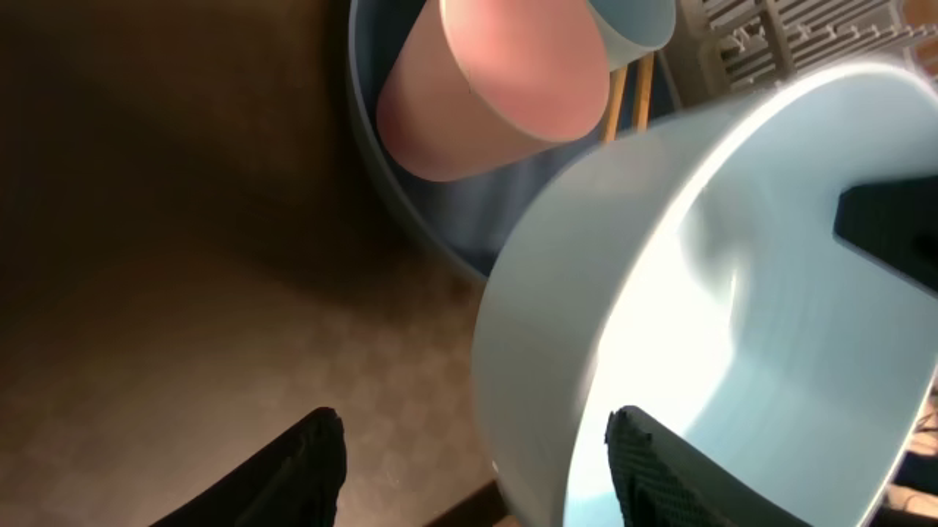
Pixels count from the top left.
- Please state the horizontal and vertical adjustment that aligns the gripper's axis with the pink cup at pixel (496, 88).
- Right by 8 millimetres / up by 56 millimetres.
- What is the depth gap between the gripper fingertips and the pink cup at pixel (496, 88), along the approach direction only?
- About 92 millimetres.
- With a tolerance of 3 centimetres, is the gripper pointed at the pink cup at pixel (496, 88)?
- No.
